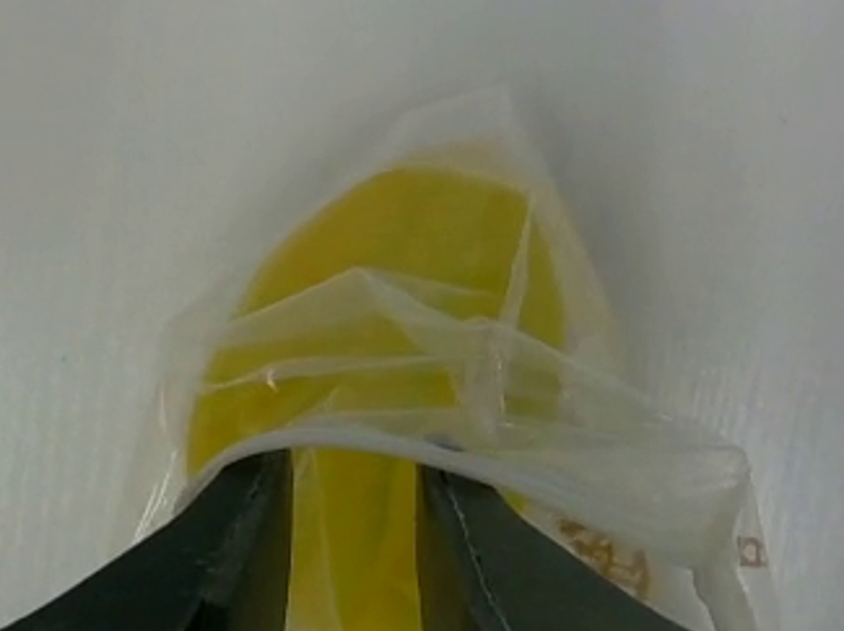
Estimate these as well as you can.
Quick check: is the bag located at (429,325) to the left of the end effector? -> Nope
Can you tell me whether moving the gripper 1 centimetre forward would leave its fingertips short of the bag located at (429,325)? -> Yep
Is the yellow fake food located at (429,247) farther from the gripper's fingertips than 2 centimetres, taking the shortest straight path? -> Yep
